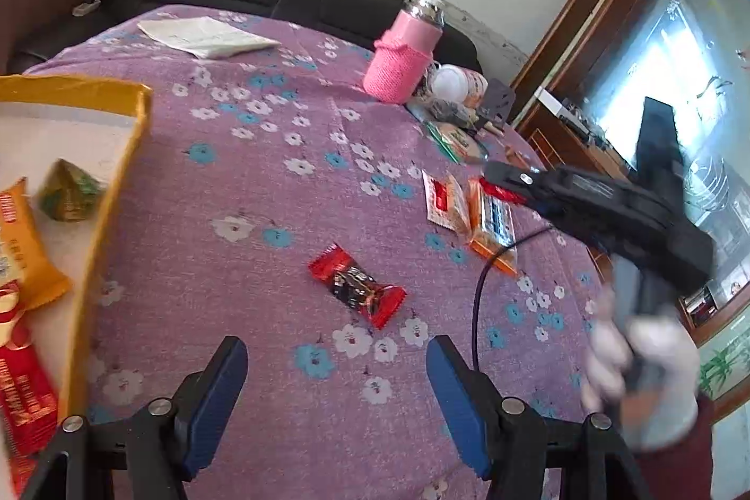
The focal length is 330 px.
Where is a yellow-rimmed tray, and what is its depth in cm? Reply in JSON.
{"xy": [85, 121], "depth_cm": 20.4}
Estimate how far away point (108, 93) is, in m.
0.200
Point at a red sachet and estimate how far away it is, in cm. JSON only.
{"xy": [336, 268], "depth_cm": 22.0}
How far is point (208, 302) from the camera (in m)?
0.177
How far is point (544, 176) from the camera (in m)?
0.168
